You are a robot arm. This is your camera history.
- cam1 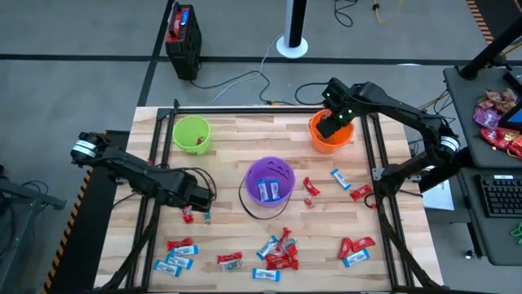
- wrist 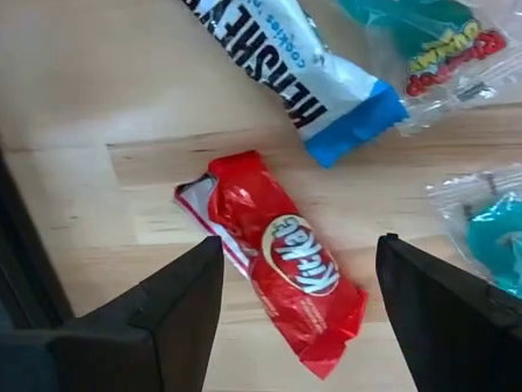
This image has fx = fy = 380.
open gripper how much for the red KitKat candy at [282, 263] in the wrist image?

2.8 cm

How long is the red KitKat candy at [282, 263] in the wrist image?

8.0 cm

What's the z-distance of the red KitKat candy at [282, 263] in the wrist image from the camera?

12.5 cm

